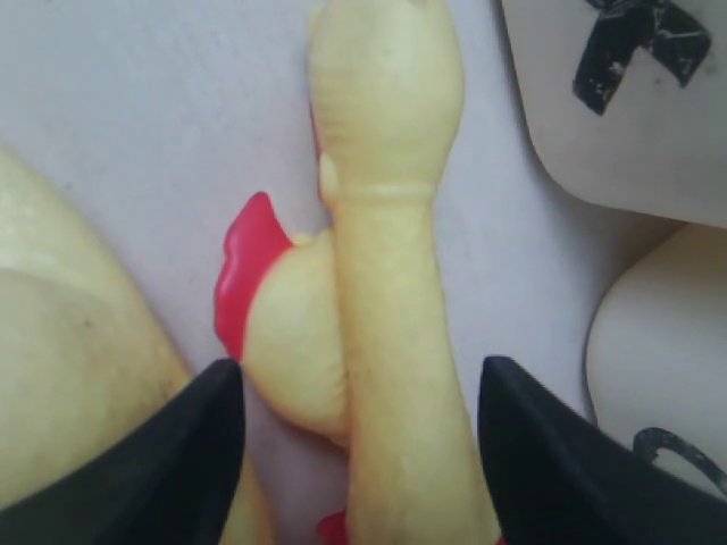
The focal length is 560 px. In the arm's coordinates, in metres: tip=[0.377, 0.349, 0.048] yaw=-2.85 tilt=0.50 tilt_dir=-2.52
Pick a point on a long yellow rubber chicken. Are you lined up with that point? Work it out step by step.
Long yellow rubber chicken: pixel (89, 366)
Where the gripper would land: (306, 350)
Error right in the picture ≈ -0.050 m
Error up in the picture ≈ 0.013 m (as if seen from straight overhead; perspective puts the point's pixel below the landing spot)
Picture right, in the arm's axes = (cos(yaw), sin(yaw)) = (cos(-2.85), sin(-2.85)) = (-0.958, -0.287)
Picture up, in the arm's axes = (-sin(yaw), cos(yaw)) = (0.287, -0.958)
Move = error right × picture right + error up × picture up = -0.050 × (-0.958, -0.287) + 0.013 × (0.287, -0.958) = (0.052, 0.002) m
New position = tip + move = (0.377, 0.349) + (0.052, 0.002) = (0.429, 0.351) m
Length of the move = √(0.052² + 0.002²) = 0.052 m
Lined up (within 0.02 m)? 0.052 ≥ 0.02, so no
